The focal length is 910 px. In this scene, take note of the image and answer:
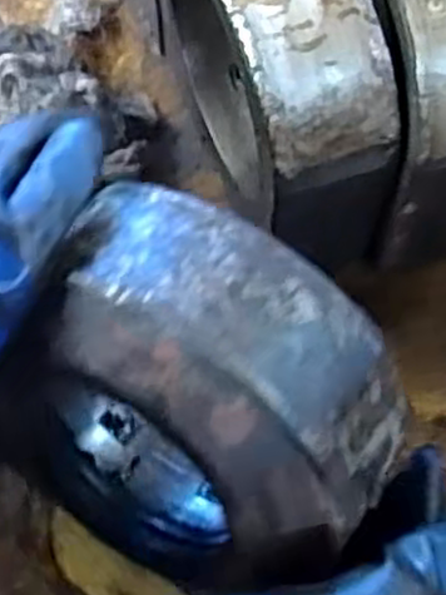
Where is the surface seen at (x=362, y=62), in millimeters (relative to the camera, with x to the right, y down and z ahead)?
(79, -133, 504)

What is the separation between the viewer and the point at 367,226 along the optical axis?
628 millimetres

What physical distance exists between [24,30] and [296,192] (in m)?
0.274

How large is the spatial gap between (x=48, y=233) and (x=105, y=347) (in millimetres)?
60

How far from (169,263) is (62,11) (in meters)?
0.403

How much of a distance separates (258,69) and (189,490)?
10.36 inches

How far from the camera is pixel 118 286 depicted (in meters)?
0.429

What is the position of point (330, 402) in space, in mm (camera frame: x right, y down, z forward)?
(49, 47, 431)

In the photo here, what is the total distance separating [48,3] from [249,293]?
470 mm

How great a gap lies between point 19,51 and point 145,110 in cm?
11.6

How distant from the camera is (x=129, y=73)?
2.526 ft

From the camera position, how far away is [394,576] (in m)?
0.428

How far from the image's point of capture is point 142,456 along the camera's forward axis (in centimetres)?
59.3

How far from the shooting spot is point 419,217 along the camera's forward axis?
24.26 inches

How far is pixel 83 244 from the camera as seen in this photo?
17.92 inches

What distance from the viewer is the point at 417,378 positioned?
2.178 feet

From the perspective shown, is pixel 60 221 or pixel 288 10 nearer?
pixel 60 221

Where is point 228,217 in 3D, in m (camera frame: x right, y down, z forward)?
(0.003, -0.041, 0.464)

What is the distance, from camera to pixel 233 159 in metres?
0.663
